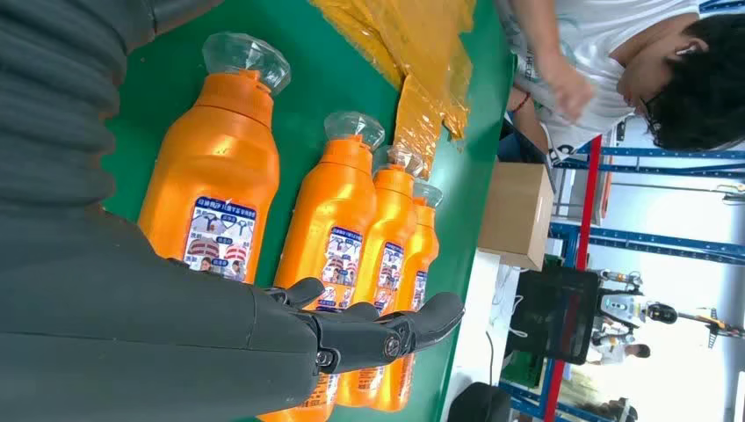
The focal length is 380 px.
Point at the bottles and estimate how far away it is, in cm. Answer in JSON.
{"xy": [215, 189], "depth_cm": 23.0}
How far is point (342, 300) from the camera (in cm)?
35.2
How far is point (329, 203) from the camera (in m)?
0.344
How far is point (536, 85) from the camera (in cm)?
92.2
